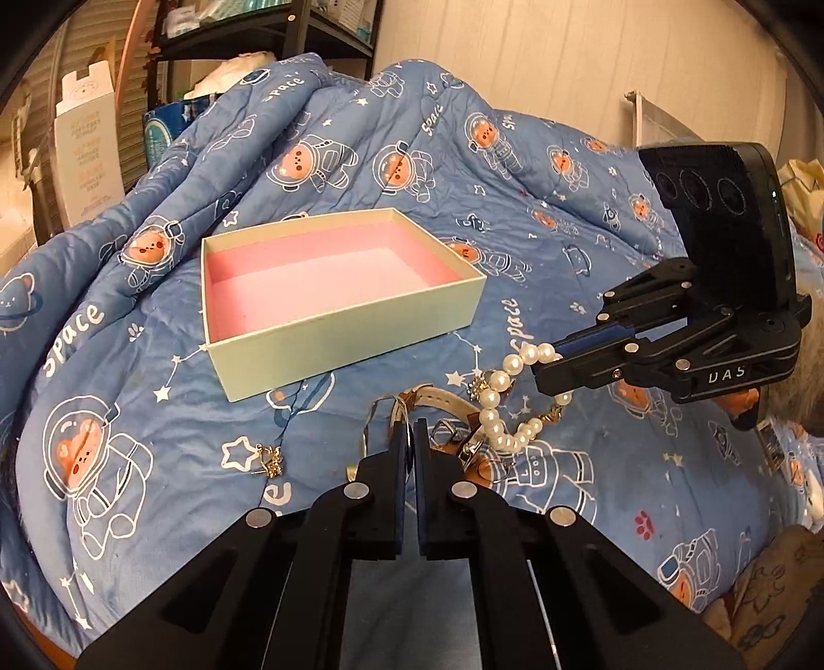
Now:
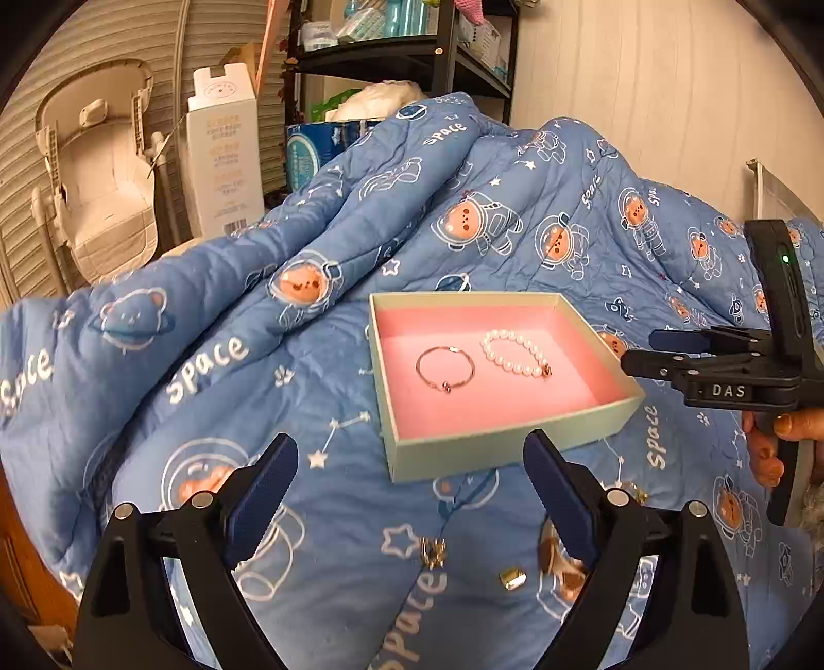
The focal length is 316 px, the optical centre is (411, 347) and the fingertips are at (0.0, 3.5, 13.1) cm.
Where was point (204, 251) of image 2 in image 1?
[63, 235]
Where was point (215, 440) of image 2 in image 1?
[79, 398]
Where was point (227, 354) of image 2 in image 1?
[87, 320]
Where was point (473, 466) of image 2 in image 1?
[307, 372]
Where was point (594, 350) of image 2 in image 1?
[429, 249]
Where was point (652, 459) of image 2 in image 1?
[516, 345]
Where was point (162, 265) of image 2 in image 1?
[31, 255]
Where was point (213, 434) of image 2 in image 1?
[78, 393]
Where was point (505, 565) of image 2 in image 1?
[351, 465]
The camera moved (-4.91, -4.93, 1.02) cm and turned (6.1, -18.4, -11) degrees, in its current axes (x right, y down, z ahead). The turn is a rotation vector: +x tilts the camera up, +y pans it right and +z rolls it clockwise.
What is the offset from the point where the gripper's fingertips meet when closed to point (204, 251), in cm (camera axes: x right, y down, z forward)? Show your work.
Same point in image 1: (63, 235)
Lens distortion: too large to triangulate
Depth by eye: about 21.6 cm
Right of the camera: about -17.5 cm
Down from the camera: about -8.0 cm
Offset = (right, down, depth) - fingertips = (-17.5, -8.0, 21.6) - (0.0, 3.5, 13.1) = (-17.5, -11.5, 8.5) cm
Between the fingers? no
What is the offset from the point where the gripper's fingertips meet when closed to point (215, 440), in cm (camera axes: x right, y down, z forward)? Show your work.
Same point in image 1: (79, 398)
Lens distortion: too large to triangulate
Depth by eye: about 16.9 cm
Right of the camera: about -12.6 cm
Down from the camera: about 6.0 cm
Offset = (right, down, depth) - fingertips = (-12.6, 6.0, 16.9) - (0.0, 3.5, 13.1) = (-12.6, 2.5, 3.8) cm
Between the fingers? no
